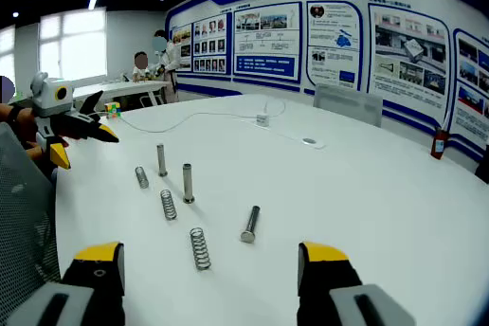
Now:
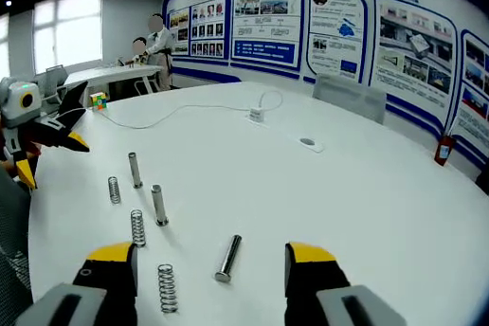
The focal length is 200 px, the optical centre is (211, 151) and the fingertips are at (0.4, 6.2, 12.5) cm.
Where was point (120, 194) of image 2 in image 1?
[148, 180]
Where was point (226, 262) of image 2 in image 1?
[250, 225]
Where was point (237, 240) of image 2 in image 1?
[257, 210]
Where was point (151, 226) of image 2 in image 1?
[179, 203]
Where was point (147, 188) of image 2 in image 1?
[174, 173]
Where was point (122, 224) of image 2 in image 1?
[152, 203]
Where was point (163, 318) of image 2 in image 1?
[196, 275]
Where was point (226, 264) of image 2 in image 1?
[250, 226]
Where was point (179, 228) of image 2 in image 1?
[205, 204]
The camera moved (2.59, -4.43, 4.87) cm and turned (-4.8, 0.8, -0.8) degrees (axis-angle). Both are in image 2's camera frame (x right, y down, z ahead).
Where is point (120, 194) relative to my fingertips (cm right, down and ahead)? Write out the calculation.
Match in image 1: (148, 180)
Lens distortion: too large to triangulate
Depth ≈ 28.0 cm
Right of the camera ≈ -14.0 cm
Down from the camera ≈ 6.7 cm
Offset = (right, down, depth) - fingertips = (-14.0, 6.7, 28.0) - (0.4, 6.2, 12.5) = (-14.4, 0.5, 15.5) cm
If I closed now, would that point be between the fingertips? no
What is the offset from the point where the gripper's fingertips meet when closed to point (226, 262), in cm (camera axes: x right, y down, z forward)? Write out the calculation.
Match in image 1: (250, 225)
Lens distortion: too large to triangulate
Depth ≈ 18.0 cm
Right of the camera ≈ 1.5 cm
Down from the camera ≈ 11.3 cm
Offset = (right, down, depth) - fingertips = (1.5, 11.3, 18.0) - (0.4, 6.2, 12.5) = (1.1, 5.1, 5.5) cm
If I closed now, would that point be between the fingertips? no
